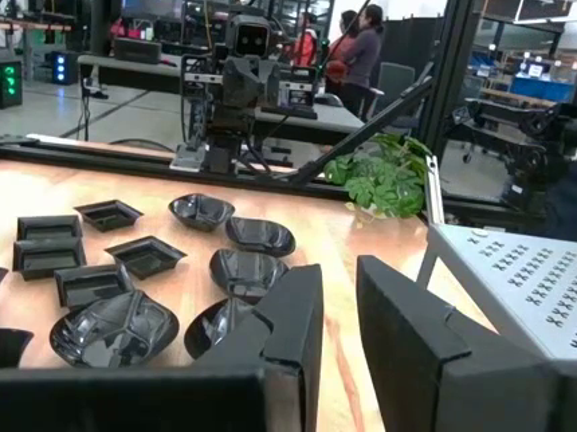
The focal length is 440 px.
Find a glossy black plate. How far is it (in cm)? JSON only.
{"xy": [201, 211], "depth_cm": 58.8}
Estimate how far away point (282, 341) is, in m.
0.064
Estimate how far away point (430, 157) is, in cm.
74.1
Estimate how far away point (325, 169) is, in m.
0.746
